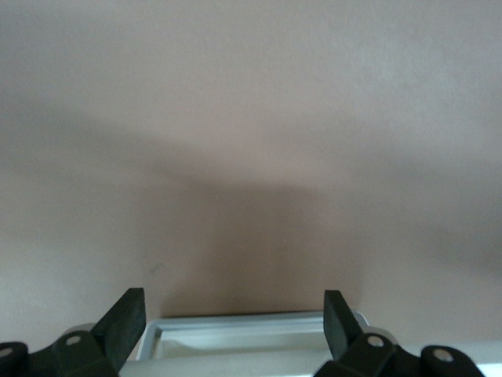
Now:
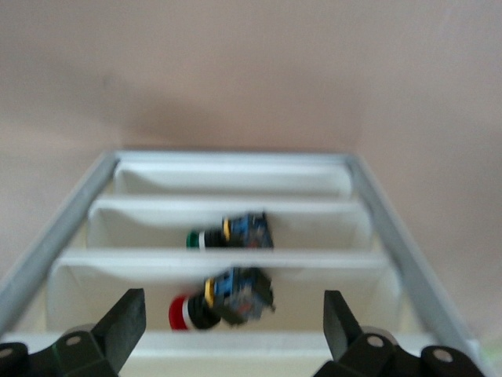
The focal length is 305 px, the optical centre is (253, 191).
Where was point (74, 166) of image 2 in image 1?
hidden
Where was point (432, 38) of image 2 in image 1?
[410, 235]
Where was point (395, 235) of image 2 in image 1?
out of view
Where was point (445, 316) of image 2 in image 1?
out of view
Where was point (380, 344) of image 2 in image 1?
on the gripper
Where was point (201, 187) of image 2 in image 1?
[230, 347]
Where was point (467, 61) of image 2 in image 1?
[438, 247]
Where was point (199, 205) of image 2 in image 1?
out of view
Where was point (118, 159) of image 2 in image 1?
[158, 329]
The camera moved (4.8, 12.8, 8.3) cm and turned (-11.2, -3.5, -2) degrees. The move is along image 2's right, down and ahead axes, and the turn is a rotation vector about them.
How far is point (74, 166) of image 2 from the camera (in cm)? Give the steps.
Same point in image 1: hidden, so can't triangulate
Depth by eye ≈ 36.0 cm
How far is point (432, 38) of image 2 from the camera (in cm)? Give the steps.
Same point in image 1: (410, 235)
Lens distortion: small
Corrected for the turn = (410, 235) rotated by (11.2, 3.5, 2) degrees = (432, 181)
Shift in y = 181 - 38 = 143 px
Pixels from centre = 181 - 191 = -10 px
Depth = (focal length · move down - pixels from centre · move ahead) / shift = (305 · 12.8 - (-10) · 8.3) / 143 = (3904 - (-83)) / 143 = 3987 / 143 = 27.9 cm
